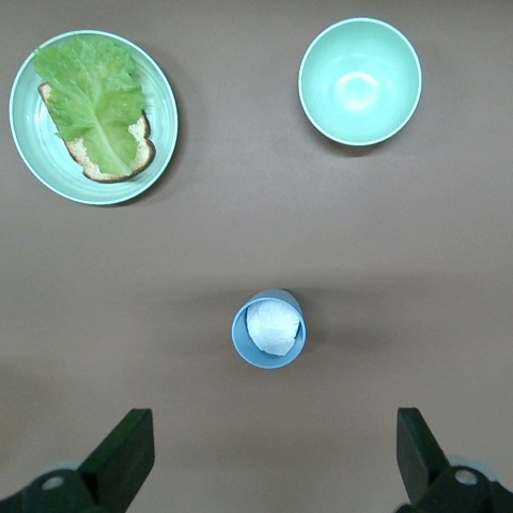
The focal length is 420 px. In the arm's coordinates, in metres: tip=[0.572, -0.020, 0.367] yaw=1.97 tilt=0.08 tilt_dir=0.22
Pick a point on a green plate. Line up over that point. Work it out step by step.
Green plate: at (160, 160)
Where the gripper would land: (298, 260)
Error right in the image ≈ -0.166 m
Error up in the image ≈ 0.129 m
Image right, in the arm's axes = (cos(yaw), sin(yaw)) = (cos(1.97), sin(1.97)) = (-0.389, 0.921)
Image up, in the arm's axes = (-sin(yaw), cos(yaw)) = (-0.921, -0.389)
Move = error right × image right + error up × image up = -0.166 × (-0.389, 0.921) + 0.129 × (-0.921, -0.389) = (-0.054, -0.203) m
New position = tip + move = (0.572, -0.020) + (-0.054, -0.203) = (0.518, -0.223) m
Length of the move = √((-0.054)² + (-0.203)²) = 0.210 m
Lined up before the move (within 0.02 m)? 0.210 ≥ 0.02, so no
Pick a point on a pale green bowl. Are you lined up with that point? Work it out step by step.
Pale green bowl: at (360, 80)
Where the gripper would land: (298, 260)
Error right in the image ≈ 0.078 m
Error up in the image ≈ 0.218 m
Image right, in the arm's axes = (cos(yaw), sin(yaw)) = (cos(1.97), sin(1.97)) = (-0.389, 0.921)
Image up, in the arm's axes = (-sin(yaw), cos(yaw)) = (-0.921, -0.389)
Move = error right × image right + error up × image up = 0.078 × (-0.389, 0.921) + 0.218 × (-0.921, -0.389) = (-0.231, -0.013) m
New position = tip + move = (0.572, -0.020) + (-0.231, -0.013) = (0.341, -0.033) m
Length of the move = √((-0.231)² + (-0.013)²) = 0.231 m
Lined up (within 0.02 m)? 0.231 ≥ 0.02, so no
